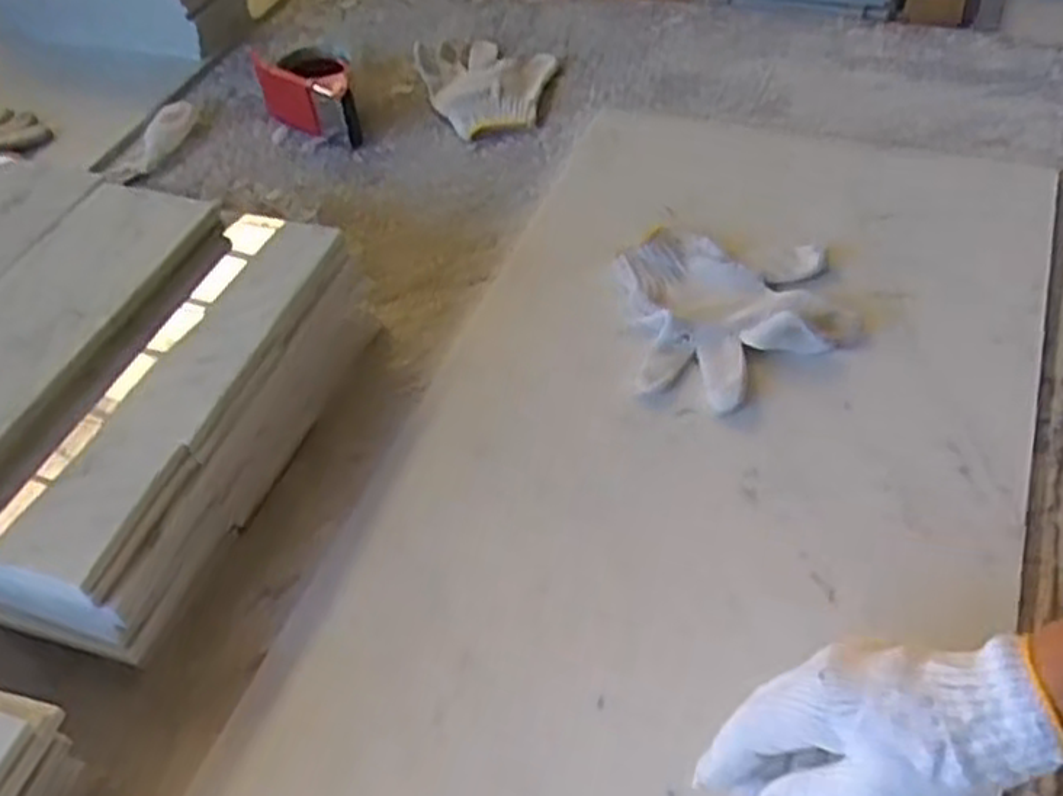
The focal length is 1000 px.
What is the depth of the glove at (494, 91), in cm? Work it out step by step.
Edge pixels: (414, 64), (559, 64)
Real size: about 14.6 cm
Size in pixels = 559 - 414 = 145 px
Depth = focal length * real size / size in pixels = 1000 * 14.6 / 145 = 100.7 cm
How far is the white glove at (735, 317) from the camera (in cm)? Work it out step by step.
Edge pixels: (631, 320), (857, 322)
Real size: about 16.4 cm
Size in pixels = sqrt((857 - 631)^2 + (322 - 320)^2) = 226 px
Depth = focal length * real size / size in pixels = 1000 * 16.4 / 226 = 72.6 cm
